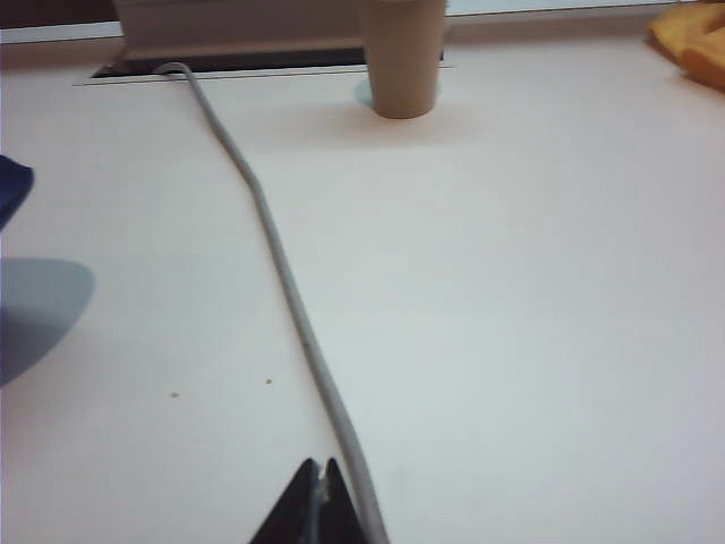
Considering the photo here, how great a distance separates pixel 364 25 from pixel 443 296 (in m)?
0.236

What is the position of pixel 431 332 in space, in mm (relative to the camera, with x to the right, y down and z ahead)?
(29, 29, 242)

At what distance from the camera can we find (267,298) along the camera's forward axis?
10.70 inches

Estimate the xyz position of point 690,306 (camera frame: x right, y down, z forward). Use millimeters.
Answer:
(148, 17, 239)

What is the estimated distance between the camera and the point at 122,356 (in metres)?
0.249

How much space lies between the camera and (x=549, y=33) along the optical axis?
0.535 m

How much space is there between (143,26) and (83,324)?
46.9cm

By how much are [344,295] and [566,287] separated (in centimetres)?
11.1

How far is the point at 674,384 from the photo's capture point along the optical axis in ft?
0.684

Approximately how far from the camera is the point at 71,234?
33.3 cm

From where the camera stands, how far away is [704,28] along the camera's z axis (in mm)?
441

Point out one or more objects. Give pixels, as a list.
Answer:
- grey cable (283, 272)

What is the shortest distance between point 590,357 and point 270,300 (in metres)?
0.156

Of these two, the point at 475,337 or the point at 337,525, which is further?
the point at 475,337

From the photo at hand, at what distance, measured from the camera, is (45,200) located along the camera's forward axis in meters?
0.368

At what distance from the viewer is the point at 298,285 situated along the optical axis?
275mm

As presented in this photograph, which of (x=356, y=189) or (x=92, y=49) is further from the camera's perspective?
(x=92, y=49)

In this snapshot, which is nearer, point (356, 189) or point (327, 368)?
point (327, 368)
